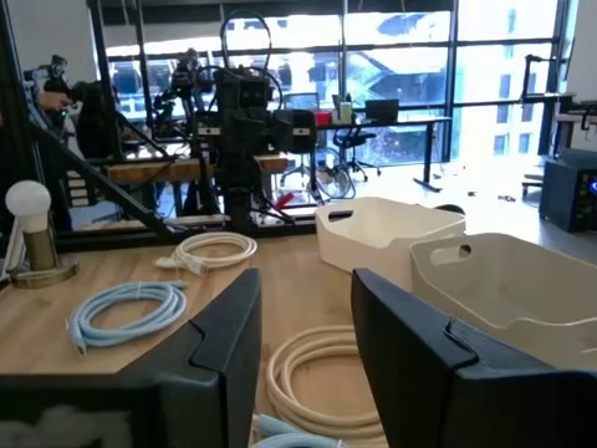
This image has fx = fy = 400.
Roughly how far is point (77, 47) from point (50, 244) in the actual scene in m?
Answer: 3.19 m
Roughly how far is point (407, 233) from point (326, 108) in the actual scene in m?
Answer: 3.03 m
Roughly how far is point (239, 397) from point (193, 167) in the actual scene in m?
Answer: 1.68 m
Point (50, 244) is how far from the camera in m?
Answer: 0.62 m
Distance of point (326, 108) from the lens in m?
Answer: 3.52 m
